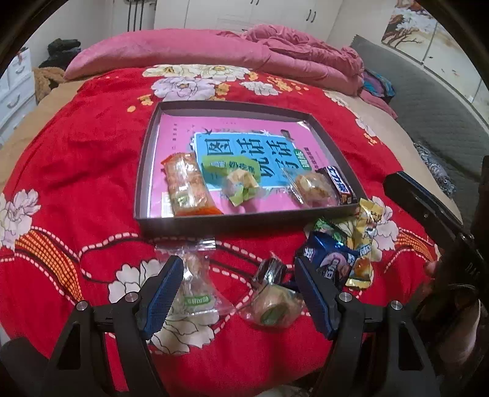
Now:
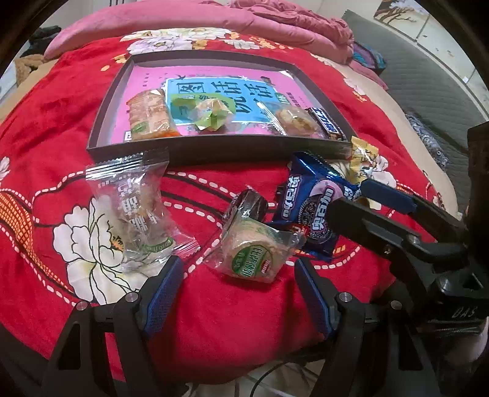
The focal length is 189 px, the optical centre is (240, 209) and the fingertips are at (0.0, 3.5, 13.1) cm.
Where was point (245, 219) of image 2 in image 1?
[271, 286]
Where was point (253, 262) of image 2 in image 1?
[276, 316]
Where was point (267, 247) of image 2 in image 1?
[286, 306]
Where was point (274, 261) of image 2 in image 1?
[291, 315]
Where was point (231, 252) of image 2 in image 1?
[260, 311]
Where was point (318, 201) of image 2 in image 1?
[326, 268]
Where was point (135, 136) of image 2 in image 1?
[178, 208]
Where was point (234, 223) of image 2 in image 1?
[263, 290]
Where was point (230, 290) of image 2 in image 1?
[257, 334]
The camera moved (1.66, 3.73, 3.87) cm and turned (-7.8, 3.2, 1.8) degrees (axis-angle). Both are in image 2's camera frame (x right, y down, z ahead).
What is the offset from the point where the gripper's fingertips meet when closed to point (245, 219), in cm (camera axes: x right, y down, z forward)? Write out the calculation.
Same point in image 1: (271, 286)
Lens distortion: too large to triangulate
Estimated depth ≈ 12.1 cm
Right of the camera = (x - centre x) × depth / focal length = (245 - 240) × 12.1 / 189 = 0.3 cm
Down from the camera = (y - centre y) × depth / focal length = (219 - 209) × 12.1 / 189 = 0.6 cm
Offset = (right, down, depth) - fingertips = (0.3, 0.6, 12.1) - (0.0, 3.5, 13.1) = (0.3, -2.9, -1.0) cm
Between the fingers? no
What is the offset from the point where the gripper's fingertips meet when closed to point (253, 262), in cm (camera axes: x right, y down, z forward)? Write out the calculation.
Same point in image 1: (276, 316)
Lens distortion: too large to triangulate
Estimated depth ≈ 11.3 cm
Right of the camera = (x - centre x) × depth / focal length = (253 - 240) × 11.3 / 189 = 0.8 cm
Down from the camera = (y - centre y) × depth / focal length = (262 - 209) × 11.3 / 189 = 3.2 cm
Offset = (right, down, depth) - fingertips = (0.8, 3.2, 11.3) - (0.0, 3.5, 13.1) = (0.8, -0.3, -1.8) cm
Between the fingers? yes
